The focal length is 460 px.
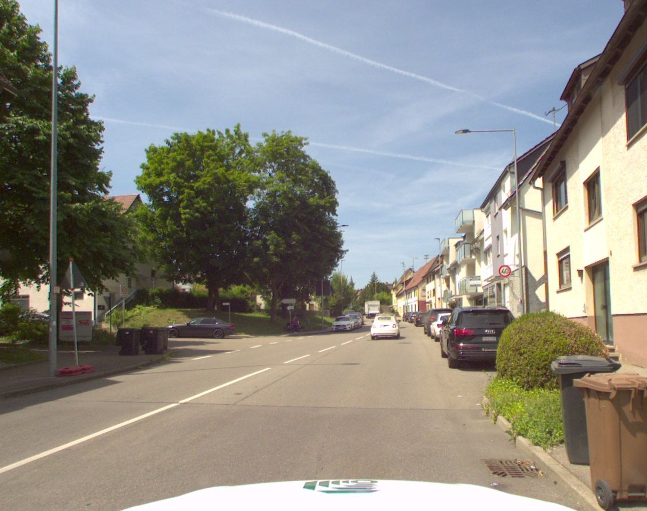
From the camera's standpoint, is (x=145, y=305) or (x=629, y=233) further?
(x=145, y=305)

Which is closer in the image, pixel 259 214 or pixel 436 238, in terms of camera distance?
pixel 259 214

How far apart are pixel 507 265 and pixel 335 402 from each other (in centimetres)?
1617

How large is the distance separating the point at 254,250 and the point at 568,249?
26479 mm

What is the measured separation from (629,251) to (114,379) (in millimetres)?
12612

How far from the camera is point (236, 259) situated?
38.6 m

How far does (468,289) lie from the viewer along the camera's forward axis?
36832 mm

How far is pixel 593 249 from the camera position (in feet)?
42.0

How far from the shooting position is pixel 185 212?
115 feet

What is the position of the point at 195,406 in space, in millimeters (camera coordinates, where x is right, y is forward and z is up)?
(-2170, 7572, -2540)

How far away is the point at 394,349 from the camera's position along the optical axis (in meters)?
18.8

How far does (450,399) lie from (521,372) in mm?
1508

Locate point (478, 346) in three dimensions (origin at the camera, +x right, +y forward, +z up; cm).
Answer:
(395, 1135, -230)

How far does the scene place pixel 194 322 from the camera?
33458 mm

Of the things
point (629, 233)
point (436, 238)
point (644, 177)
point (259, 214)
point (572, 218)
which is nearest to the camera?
point (644, 177)

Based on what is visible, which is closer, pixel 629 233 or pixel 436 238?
pixel 629 233

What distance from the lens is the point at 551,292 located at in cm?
1787

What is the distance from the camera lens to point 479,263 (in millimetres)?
37009

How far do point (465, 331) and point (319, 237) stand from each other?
29856mm

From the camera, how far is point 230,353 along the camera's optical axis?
19464mm

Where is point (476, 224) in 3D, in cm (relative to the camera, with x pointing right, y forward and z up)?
(1247, 3750, 242)

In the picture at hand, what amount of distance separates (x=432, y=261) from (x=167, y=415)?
74.1m

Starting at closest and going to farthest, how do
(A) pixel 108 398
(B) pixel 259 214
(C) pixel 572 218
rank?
(A) pixel 108 398
(C) pixel 572 218
(B) pixel 259 214
